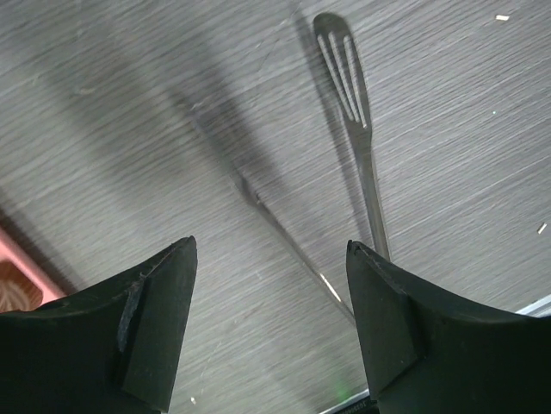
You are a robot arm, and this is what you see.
Find the depth of the point at 170,95. ~16.4 centimeters.
Find the depth of the point at 52,396. ~5.3 centimeters.
Find the depth of the point at 537,302. ~31.1 centimeters.
Find the depth of the point at 195,389. ~25.7 centimeters.
Find the depth of the point at 83,178. ~17.1 centimeters.
Find the depth of the point at 83,307. ~7.0 centimeters.
The point at 300,107 — depth? ~18.1 centimeters.
The point at 52,396 from the point at 195,389, distance? ~23.4 centimeters.
